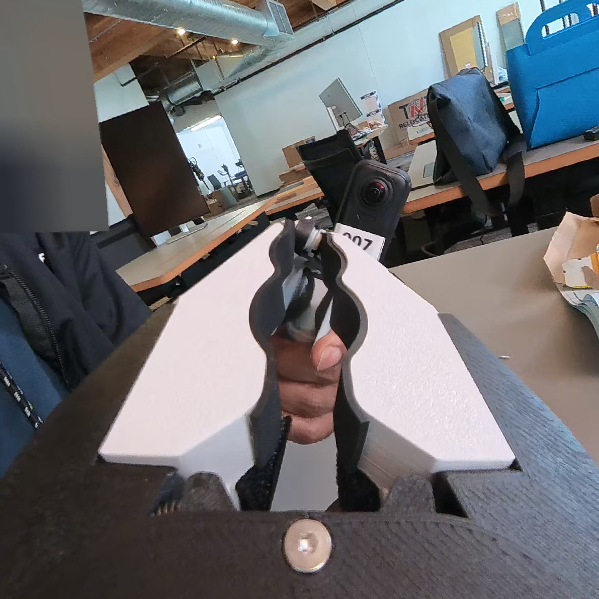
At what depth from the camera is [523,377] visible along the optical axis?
36.1 centimetres

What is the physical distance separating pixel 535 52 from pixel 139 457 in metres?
1.252

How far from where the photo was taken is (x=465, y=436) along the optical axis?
6.9cm

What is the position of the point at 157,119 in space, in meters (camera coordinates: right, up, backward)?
(-0.815, 1.063, -2.300)

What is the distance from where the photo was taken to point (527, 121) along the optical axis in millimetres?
1031

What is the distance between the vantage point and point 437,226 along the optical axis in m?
1.279

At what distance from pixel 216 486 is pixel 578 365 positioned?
381 millimetres

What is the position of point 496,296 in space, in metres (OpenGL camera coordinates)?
(0.245, 0.008, -0.492)

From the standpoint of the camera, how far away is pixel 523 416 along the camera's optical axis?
0.073 meters

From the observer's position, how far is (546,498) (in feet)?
0.203

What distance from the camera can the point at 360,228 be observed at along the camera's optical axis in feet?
0.995

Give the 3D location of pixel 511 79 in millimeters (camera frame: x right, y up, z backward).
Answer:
(590, 614, -1054)

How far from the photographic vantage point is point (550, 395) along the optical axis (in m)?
0.333

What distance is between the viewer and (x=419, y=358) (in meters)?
0.083
